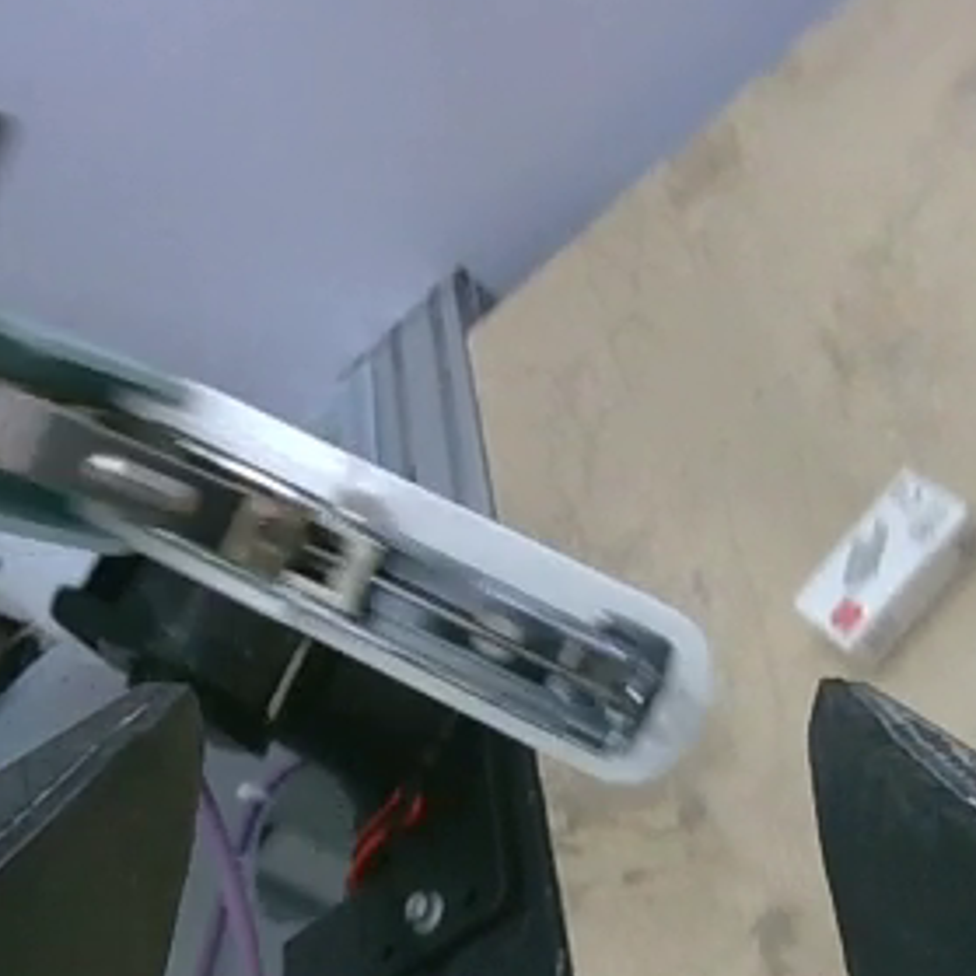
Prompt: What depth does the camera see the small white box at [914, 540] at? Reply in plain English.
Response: Looking through the camera, the small white box at [914, 540] is about 39.7 centimeters away.

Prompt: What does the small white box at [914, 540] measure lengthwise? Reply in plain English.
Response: Along its longest axis, the small white box at [914, 540] measures 5.4 centimeters.

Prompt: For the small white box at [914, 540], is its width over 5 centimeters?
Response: no

